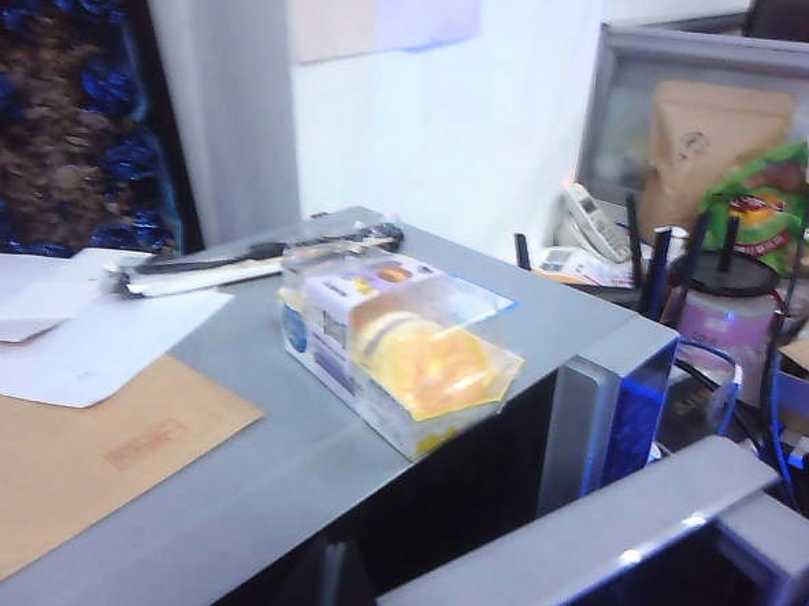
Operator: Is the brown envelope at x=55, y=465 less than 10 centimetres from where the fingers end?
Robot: no
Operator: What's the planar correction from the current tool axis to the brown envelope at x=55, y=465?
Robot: left 14.4 centimetres; down 12.1 centimetres
